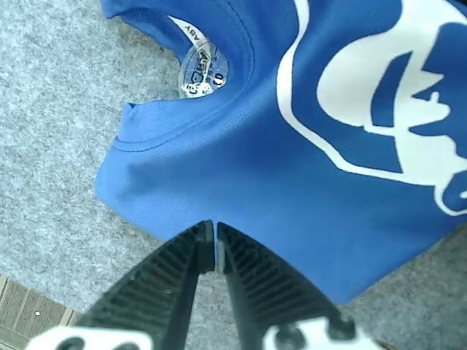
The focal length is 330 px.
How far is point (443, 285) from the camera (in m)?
0.20
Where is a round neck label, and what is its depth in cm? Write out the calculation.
Position in the image: (205, 65)
Opposite edges: (181, 69), (228, 69)
Apparent span = 228 - 181 = 47 px
Actual span: about 2.4 cm
Distance = focal length * actual span / apparent span = 330 * 2.4 / 47 = 16.9 cm
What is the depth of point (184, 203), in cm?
16.8
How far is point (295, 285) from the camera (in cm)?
9.2
